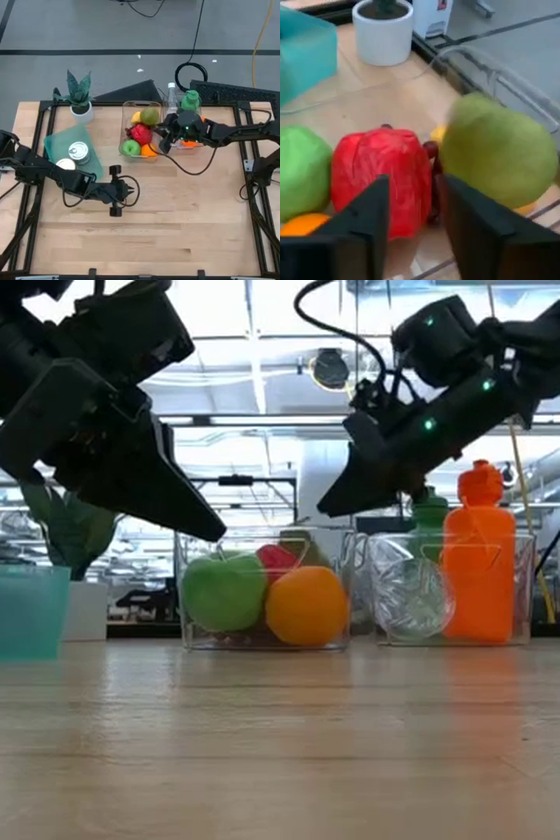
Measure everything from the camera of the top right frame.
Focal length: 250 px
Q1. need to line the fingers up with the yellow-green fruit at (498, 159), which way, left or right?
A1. right

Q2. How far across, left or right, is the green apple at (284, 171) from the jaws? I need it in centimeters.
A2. left: 8.7 cm

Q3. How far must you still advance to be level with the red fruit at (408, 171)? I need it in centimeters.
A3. 6.3 cm

